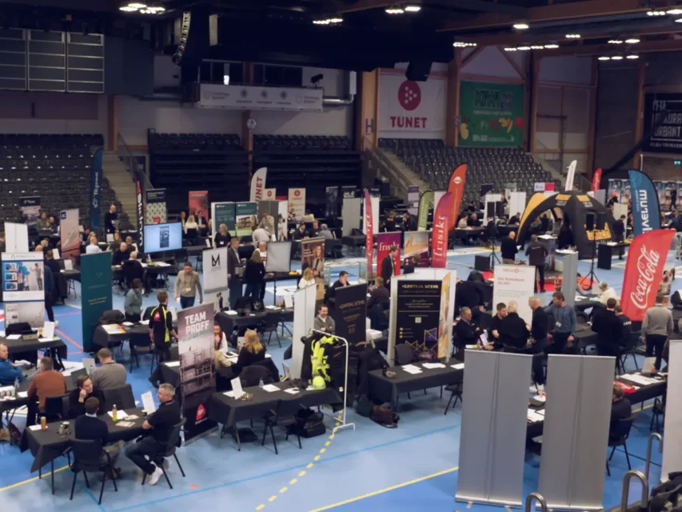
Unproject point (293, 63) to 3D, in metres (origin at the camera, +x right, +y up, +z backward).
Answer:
(-1.51, 6.07, -26.55)

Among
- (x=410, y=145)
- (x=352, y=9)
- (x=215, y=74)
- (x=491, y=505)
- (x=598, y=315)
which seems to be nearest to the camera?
(x=491, y=505)

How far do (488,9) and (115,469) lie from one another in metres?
16.7

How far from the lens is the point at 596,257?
1006 inches

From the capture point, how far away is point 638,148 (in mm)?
38627

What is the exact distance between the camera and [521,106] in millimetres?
38645

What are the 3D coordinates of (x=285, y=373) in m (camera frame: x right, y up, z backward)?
(-0.78, -1.62, -11.67)

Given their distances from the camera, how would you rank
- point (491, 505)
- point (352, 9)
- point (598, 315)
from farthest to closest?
point (352, 9) → point (598, 315) → point (491, 505)

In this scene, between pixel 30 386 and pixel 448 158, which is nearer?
pixel 30 386

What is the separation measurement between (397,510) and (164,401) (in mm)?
2840

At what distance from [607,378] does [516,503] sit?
5.56ft

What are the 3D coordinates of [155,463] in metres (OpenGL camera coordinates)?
(-2.07, -2.32, -9.42)

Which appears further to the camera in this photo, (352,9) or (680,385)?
(352,9)

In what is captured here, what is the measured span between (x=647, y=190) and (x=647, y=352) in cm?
572

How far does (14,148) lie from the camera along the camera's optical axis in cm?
2515

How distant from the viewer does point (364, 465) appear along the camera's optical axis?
10.1 meters

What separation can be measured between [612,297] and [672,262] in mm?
3619

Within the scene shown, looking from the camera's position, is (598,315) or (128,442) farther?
(598,315)

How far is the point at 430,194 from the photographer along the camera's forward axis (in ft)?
84.1

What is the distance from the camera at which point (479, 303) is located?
15.6 meters

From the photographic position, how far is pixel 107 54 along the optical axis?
82.6 feet

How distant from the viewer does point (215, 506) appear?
8950 mm

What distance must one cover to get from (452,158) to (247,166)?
932 cm
